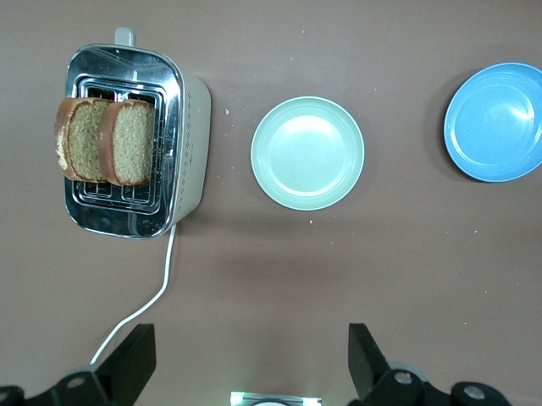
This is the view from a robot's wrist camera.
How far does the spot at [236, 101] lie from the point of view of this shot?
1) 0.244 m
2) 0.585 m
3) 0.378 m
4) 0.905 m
2) 0.585 m
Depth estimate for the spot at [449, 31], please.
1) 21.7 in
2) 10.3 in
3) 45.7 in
1) 21.7 in
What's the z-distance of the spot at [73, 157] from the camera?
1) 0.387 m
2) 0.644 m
1) 0.387 m
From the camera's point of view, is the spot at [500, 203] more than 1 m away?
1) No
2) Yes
1) No
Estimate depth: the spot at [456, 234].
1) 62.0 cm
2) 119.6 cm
1) 62.0 cm
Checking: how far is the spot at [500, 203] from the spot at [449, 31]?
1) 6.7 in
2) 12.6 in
2) 12.6 in
